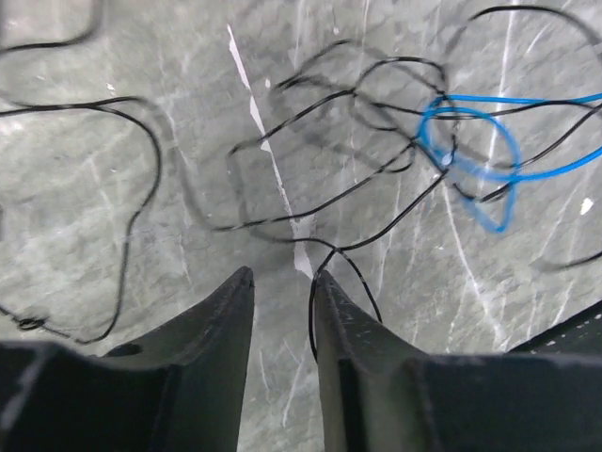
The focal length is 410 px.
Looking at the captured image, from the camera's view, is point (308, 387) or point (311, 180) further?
point (308, 387)

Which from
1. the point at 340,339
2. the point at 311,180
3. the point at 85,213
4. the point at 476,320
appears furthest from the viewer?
the point at 476,320

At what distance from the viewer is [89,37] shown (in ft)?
0.467

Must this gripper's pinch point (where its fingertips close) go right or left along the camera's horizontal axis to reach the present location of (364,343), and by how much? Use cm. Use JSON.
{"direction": "right", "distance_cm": 1.9}

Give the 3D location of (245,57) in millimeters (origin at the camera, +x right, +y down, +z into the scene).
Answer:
(-22, -66, 160)

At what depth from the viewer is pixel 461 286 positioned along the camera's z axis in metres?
0.226

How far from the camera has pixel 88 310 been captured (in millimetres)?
166

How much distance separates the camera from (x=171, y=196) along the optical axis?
0.165m

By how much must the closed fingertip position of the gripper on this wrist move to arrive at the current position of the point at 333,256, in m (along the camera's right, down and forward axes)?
(0.022, -0.004, 0.046)

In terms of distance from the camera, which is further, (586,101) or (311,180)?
(586,101)

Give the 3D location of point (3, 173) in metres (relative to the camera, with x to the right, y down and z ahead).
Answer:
(-0.107, -0.019, 0.145)

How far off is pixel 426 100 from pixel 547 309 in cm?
16.0

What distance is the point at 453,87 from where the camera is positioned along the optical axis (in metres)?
0.192

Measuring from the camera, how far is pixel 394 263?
20.7 centimetres

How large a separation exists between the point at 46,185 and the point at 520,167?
223 mm

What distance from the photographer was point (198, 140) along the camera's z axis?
0.534 feet

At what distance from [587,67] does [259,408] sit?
24.7 cm

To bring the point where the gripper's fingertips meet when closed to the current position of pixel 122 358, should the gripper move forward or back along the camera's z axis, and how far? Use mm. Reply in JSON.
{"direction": "back", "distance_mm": 81}

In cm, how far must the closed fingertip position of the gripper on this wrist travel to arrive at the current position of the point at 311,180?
5.2

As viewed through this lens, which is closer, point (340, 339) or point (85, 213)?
point (340, 339)

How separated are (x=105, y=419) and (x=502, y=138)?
0.217m

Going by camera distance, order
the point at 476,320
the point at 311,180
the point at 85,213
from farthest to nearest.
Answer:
the point at 476,320
the point at 311,180
the point at 85,213

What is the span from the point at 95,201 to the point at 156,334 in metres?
0.092

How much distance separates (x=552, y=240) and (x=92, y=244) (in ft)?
0.802

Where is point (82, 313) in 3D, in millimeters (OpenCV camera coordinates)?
(-90, 36, 166)

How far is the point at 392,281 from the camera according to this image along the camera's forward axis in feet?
0.689

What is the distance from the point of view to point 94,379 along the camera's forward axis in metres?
0.040
